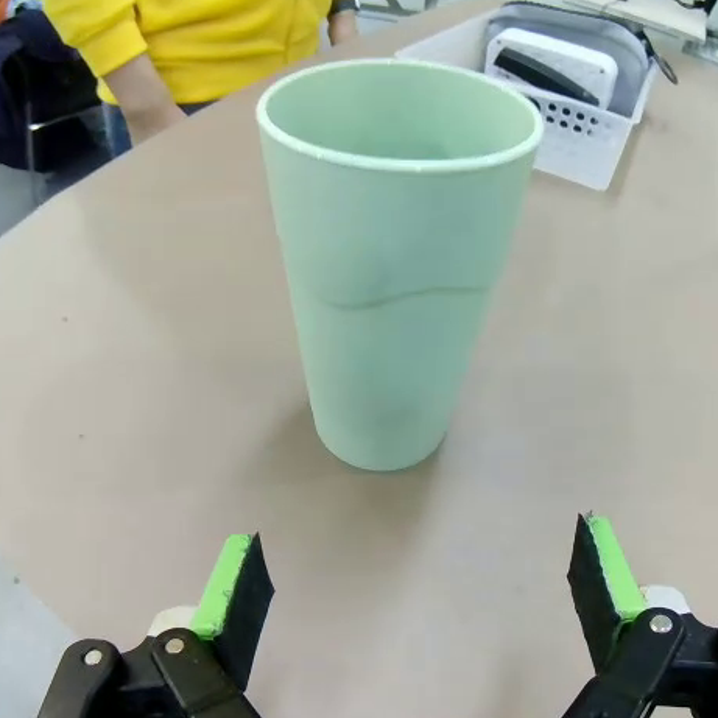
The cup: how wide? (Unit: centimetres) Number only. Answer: 7.2
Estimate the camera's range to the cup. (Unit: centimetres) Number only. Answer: 15.5
